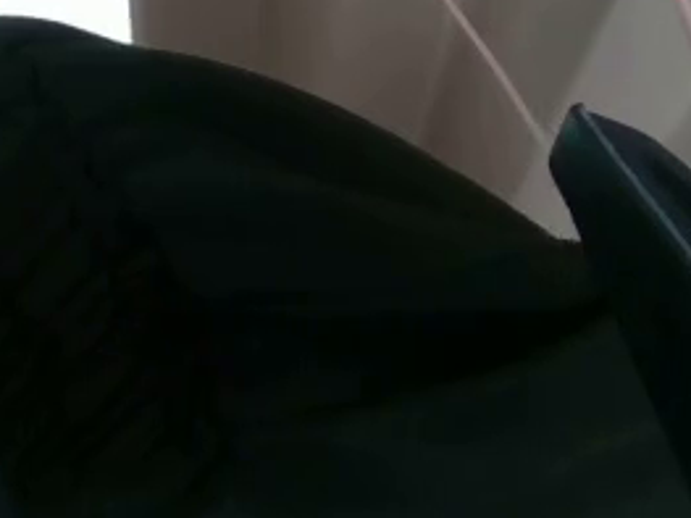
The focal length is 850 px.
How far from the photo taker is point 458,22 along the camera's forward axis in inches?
30.21

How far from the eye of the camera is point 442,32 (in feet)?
2.548

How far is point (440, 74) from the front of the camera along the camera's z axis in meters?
0.826

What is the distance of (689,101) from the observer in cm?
76.1

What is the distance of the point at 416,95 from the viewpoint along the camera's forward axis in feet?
2.758

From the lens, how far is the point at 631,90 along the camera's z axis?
28.38 inches

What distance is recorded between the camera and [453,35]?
0.780m
